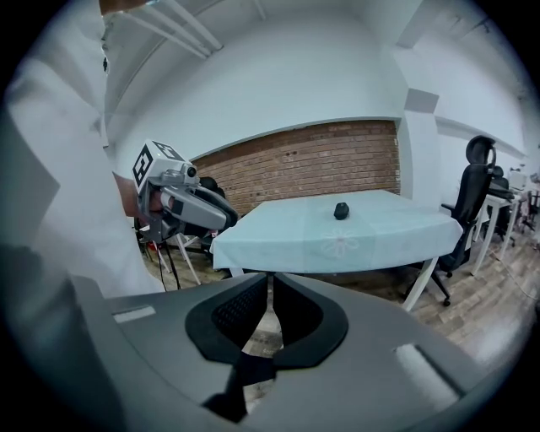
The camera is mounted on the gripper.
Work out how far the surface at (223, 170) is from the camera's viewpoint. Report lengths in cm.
143.4 centimetres.

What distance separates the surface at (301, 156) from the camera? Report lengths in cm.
116.3 centimetres.

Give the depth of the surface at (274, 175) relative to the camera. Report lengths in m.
1.291 metres.

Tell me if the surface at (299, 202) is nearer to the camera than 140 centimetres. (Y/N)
Y.

